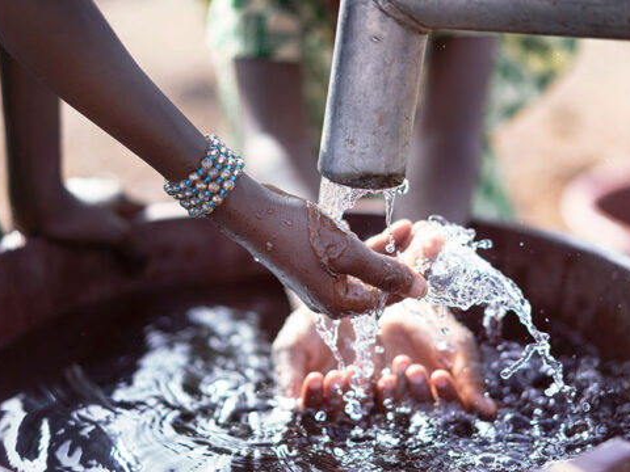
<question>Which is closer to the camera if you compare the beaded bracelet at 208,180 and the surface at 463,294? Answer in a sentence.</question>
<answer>Between the beaded bracelet at 208,180 and the surface at 463,294, the one closer to the camera is the beaded bracelet at 208,180.</answer>
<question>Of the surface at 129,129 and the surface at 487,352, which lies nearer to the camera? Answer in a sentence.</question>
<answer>Depth-wise, of the surface at 129,129 and the surface at 487,352, the nearer is the surface at 129,129.</answer>
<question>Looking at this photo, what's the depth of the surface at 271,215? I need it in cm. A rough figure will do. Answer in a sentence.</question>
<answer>The camera depth at the surface at 271,215 is 91 cm.</answer>
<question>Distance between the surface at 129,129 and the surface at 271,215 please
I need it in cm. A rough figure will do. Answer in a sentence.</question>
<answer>Going straight from the surface at 129,129 to the surface at 271,215 covers 12 cm.</answer>
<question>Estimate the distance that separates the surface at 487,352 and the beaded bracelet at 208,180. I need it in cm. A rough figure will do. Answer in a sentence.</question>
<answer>Taking depth into account, the surface at 487,352 and the beaded bracelet at 208,180 are 34 cm apart.</answer>
